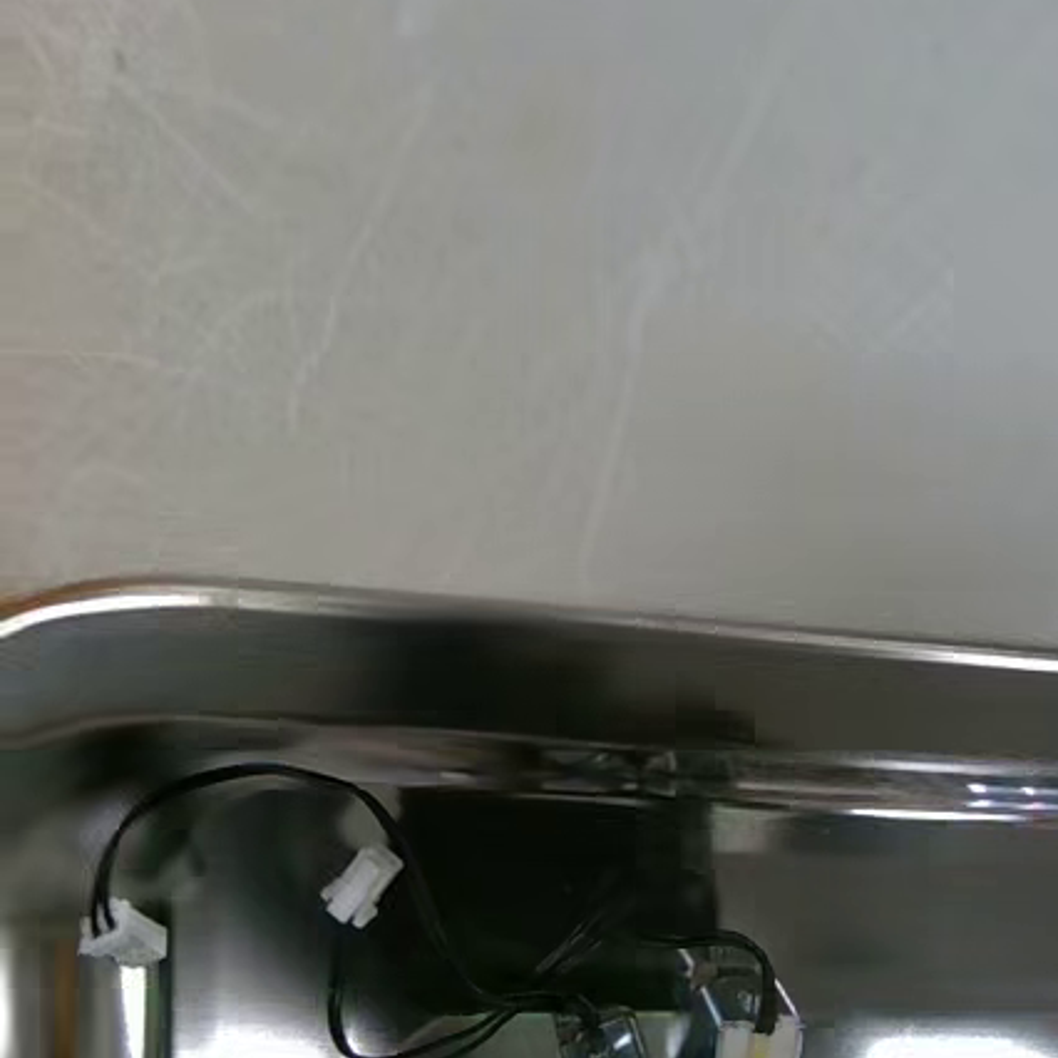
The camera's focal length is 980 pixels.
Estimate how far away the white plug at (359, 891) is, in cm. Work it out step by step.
Real span ≈ 1.1 cm
Opposite edges: (335, 918), (394, 854)
Span in pixels = √((394 - 335)² + (918 - 854)²) = 87 px
Distance = focal length · real span / span in pixels = 980 · 1.1 / 87 = 12.4 cm
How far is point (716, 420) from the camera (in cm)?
11.4
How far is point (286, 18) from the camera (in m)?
0.100
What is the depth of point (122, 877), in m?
0.113
